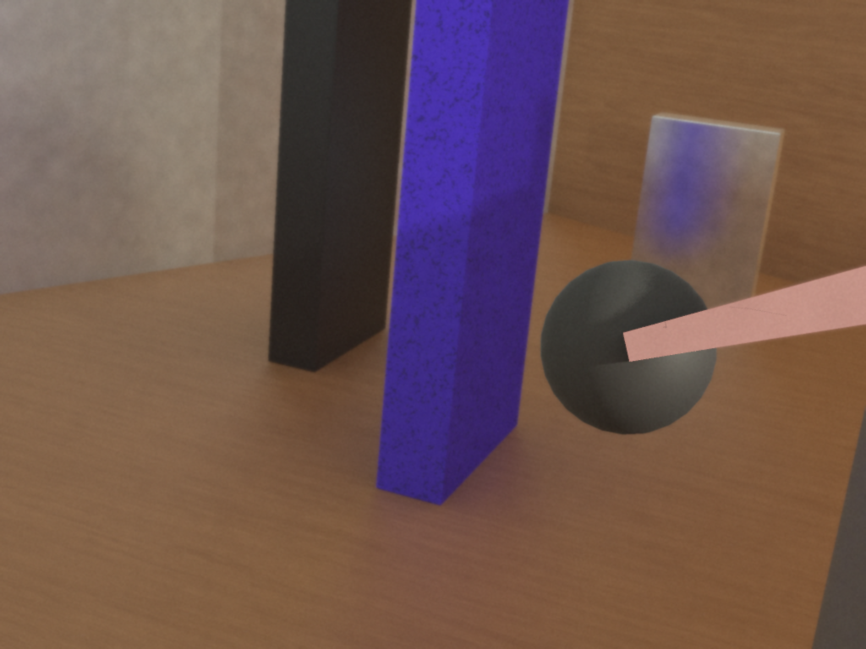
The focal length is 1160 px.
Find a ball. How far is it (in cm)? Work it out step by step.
Position in the image: (600, 351)
Opposite edges: (607, 263), (647, 432)
Span in pixels = √((647 - 607)² + (432 - 263)²) = 174 px
Actual span ≈ 4.6 cm
Depth = focal length × actual span / span in pixels = 1160 × 4.6 / 174 = 30.7 cm
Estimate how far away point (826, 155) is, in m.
4.125
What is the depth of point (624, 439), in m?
2.737
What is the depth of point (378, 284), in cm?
323.5
